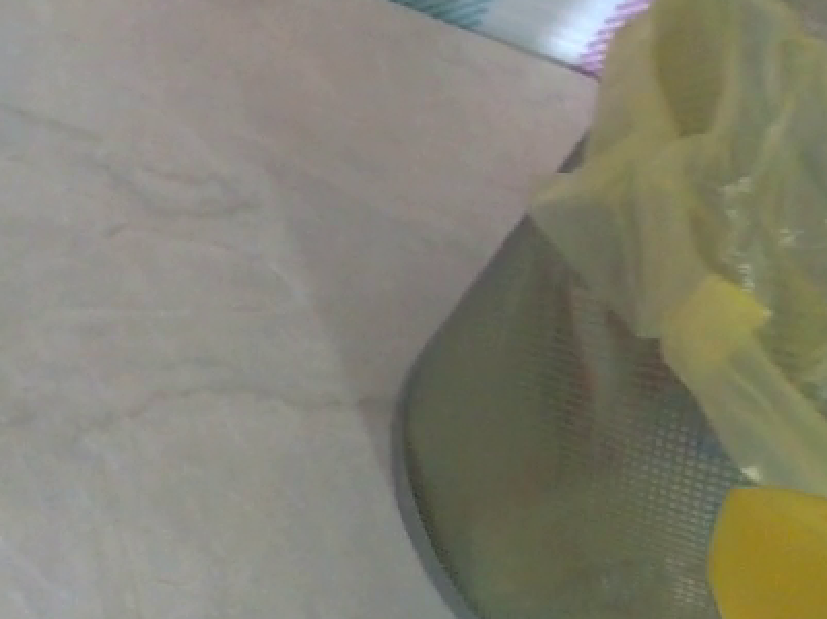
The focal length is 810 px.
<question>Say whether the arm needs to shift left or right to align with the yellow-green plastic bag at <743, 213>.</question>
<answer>Right</answer>
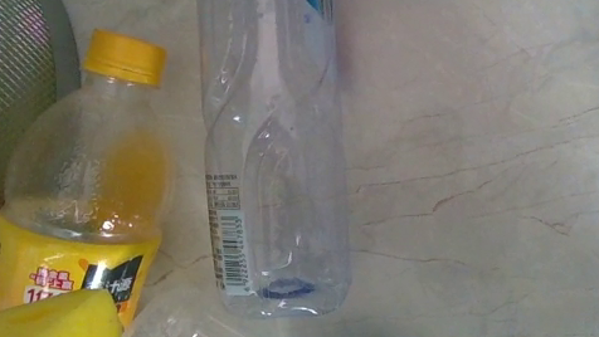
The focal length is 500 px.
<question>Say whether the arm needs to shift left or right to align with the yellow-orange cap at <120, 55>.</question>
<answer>Left</answer>
